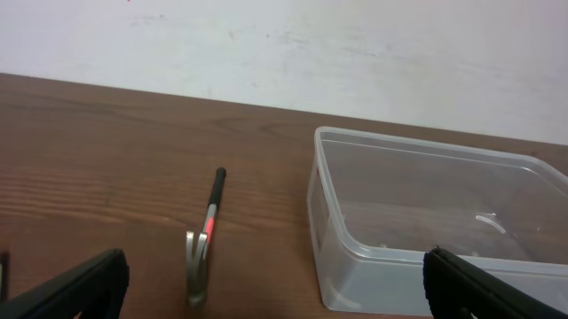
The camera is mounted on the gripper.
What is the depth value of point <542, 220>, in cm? 35.5cm.
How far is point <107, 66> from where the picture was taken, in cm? 53.7cm.
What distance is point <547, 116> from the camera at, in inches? 26.5in.
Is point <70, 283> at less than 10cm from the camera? Yep.
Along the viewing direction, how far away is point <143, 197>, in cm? 33.4cm.
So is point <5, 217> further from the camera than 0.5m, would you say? Nope.
